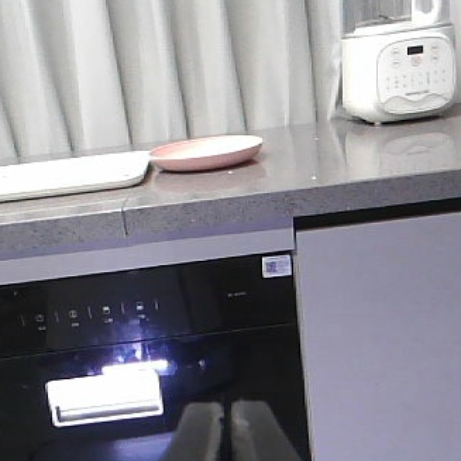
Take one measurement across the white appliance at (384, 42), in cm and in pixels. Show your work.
True size ≈ 21.3 cm
Opposite edges: (341, 42), (453, 42)
Apparent size = 453 - 341 = 112 px
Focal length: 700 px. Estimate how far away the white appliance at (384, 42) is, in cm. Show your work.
Distance = focal length · true size / apparent size = 700 · 21.3 / 112 = 133.1 cm
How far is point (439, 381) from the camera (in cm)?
104.6
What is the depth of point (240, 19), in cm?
147.4
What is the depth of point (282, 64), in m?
1.495
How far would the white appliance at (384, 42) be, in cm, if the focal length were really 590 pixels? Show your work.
Distance = focal length · true size / apparent size = 590 · 21.3 / 112 = 112.2 cm
